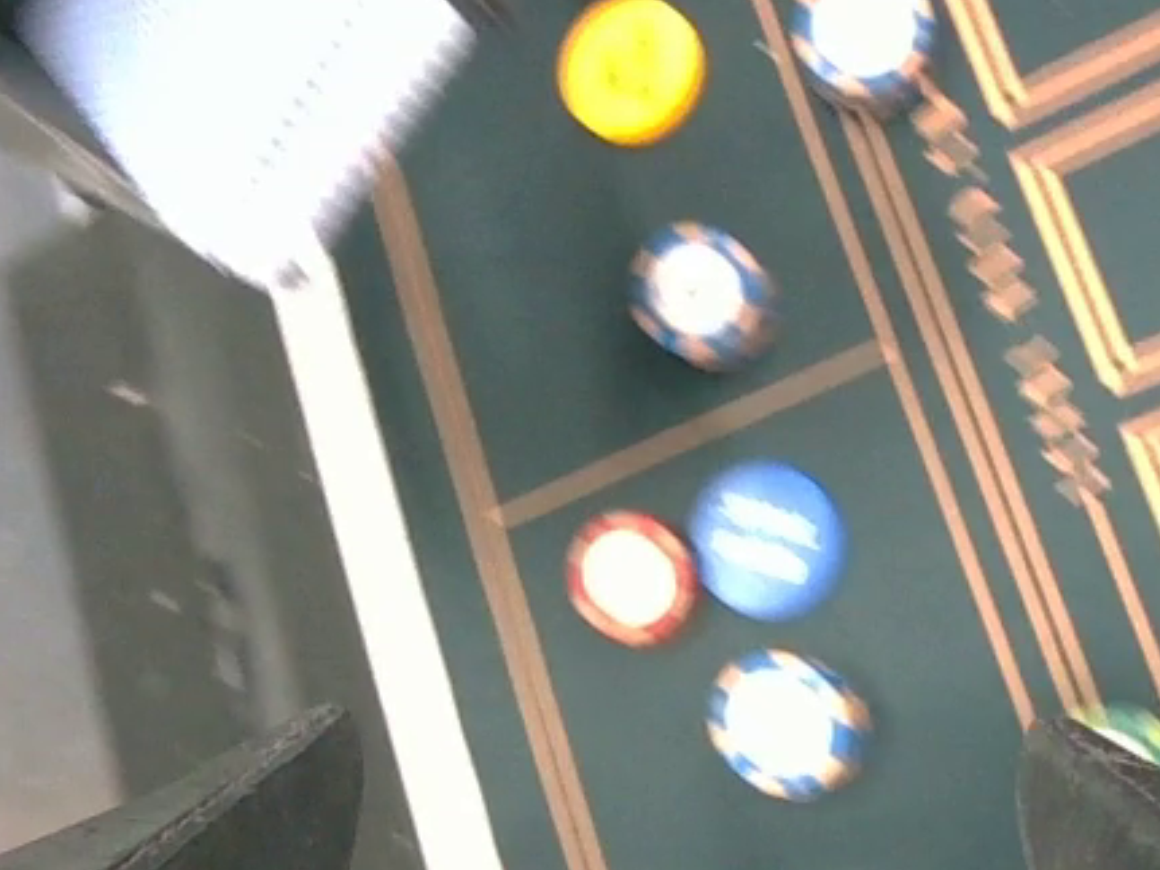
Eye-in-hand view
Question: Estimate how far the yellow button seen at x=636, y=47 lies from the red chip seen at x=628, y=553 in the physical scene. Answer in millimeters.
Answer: 177 mm

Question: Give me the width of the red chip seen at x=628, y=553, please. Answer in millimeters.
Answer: 43 mm

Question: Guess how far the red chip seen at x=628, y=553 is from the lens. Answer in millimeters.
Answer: 378 mm

